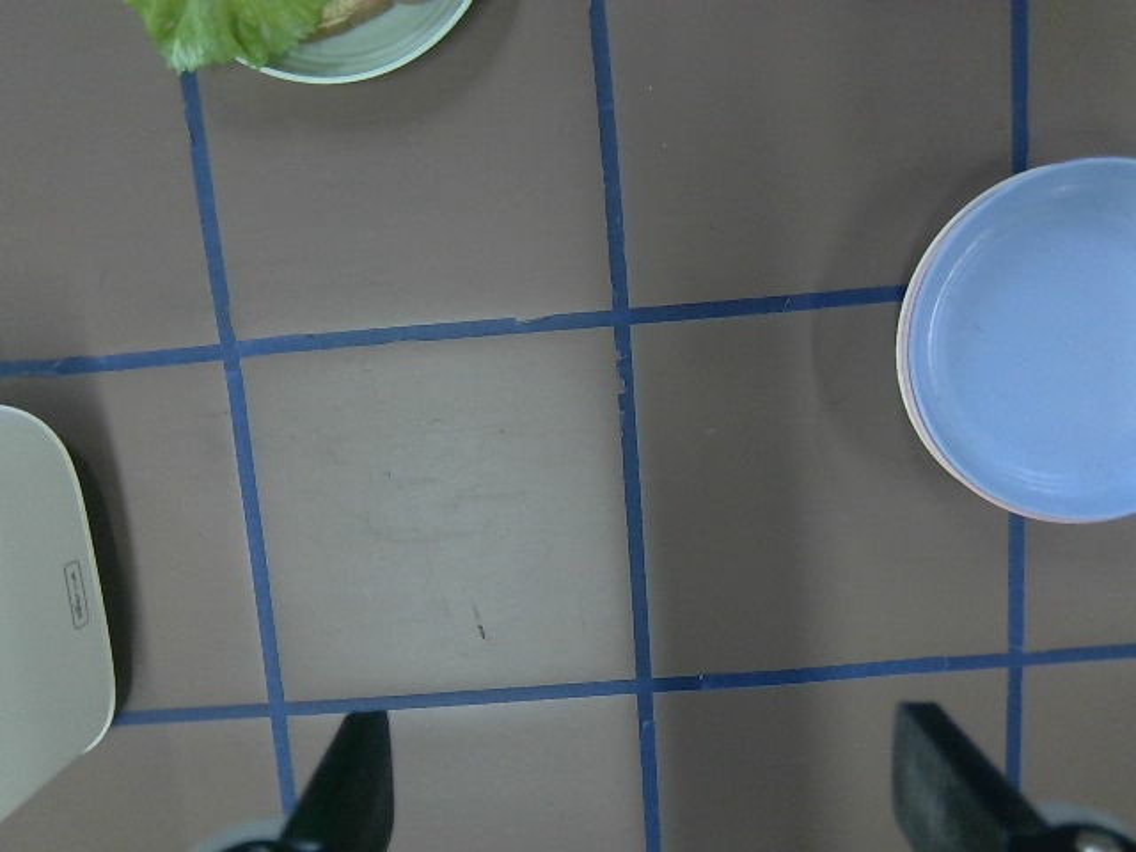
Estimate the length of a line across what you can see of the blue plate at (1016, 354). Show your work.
Real size ≈ 19.5 cm
Edge pixels: (1017, 176), (1017, 510)
Apparent size = 510 - 176 = 334 px
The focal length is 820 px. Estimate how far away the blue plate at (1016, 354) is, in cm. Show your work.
Distance = focal length × real size / apparent size = 820 × 19.5 / 334 = 47.9 cm
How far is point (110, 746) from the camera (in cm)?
54.8
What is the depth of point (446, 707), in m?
0.541
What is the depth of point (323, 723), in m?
0.544
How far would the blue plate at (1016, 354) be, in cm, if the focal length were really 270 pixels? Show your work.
Distance = focal length × real size / apparent size = 270 × 19.5 / 334 = 15.8 cm
